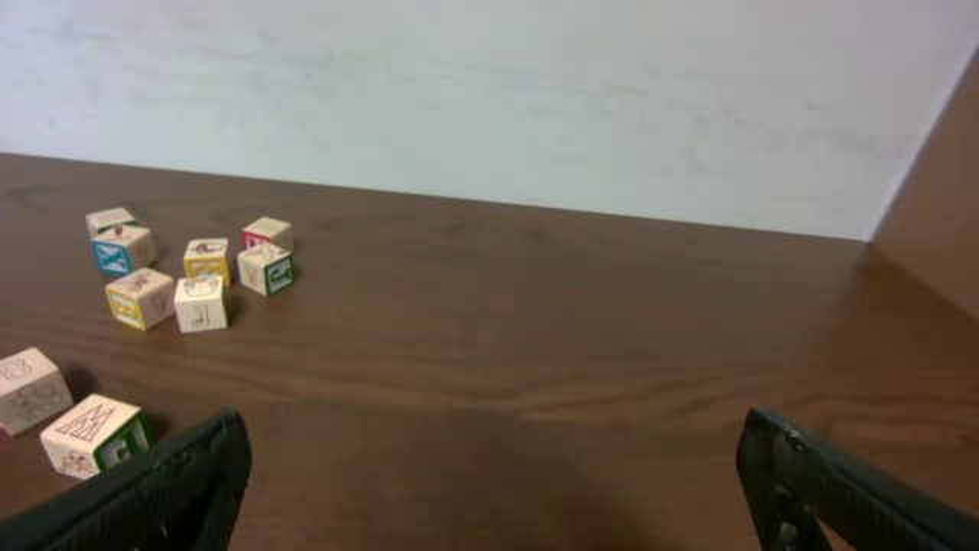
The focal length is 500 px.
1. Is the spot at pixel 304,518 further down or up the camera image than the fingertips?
Down.
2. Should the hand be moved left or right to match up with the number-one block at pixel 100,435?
Left.
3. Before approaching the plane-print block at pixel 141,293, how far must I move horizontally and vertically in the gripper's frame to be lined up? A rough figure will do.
Left: 24 cm, down: 8 cm.
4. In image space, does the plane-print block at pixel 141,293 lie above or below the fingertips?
Above.
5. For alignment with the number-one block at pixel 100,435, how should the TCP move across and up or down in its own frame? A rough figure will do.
Left: 19 cm, down: 10 cm.
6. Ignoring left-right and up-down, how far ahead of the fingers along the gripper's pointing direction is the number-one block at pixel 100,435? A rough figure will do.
Approx. 11 cm.
